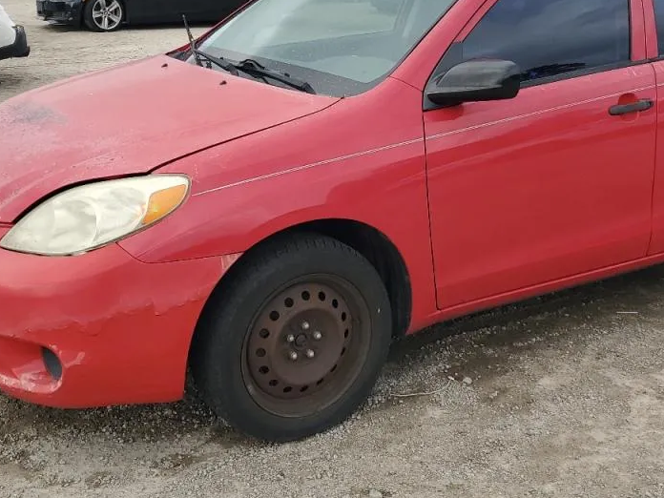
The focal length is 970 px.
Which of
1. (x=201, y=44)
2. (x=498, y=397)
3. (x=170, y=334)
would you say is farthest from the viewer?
(x=201, y=44)

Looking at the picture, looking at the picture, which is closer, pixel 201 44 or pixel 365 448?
pixel 365 448

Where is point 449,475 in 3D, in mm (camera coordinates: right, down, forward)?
(372, 709, 3108)

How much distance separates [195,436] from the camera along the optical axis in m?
3.37

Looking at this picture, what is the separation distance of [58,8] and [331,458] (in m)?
13.3

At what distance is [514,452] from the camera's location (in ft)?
10.6

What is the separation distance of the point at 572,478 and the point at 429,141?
118 cm

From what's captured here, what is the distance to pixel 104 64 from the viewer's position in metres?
11.8

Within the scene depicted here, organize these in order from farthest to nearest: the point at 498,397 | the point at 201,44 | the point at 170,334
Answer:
1. the point at 201,44
2. the point at 498,397
3. the point at 170,334

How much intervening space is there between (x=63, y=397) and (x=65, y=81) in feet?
5.66

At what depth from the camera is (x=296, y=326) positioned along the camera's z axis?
10.4 feet

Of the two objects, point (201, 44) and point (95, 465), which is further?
point (201, 44)

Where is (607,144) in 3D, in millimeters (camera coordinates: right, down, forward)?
(1057, -400, 3674)

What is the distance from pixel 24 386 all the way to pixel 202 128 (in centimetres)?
96

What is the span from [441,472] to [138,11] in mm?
13433

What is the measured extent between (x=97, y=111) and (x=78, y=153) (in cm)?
41

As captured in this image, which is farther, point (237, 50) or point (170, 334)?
point (237, 50)

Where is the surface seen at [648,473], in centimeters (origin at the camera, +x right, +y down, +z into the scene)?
(100, 71, 310)

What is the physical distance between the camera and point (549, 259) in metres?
3.71

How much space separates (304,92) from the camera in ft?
11.1

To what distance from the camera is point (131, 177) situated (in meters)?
2.97

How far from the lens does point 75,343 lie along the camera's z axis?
2.92 meters

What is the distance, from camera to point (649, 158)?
381 centimetres
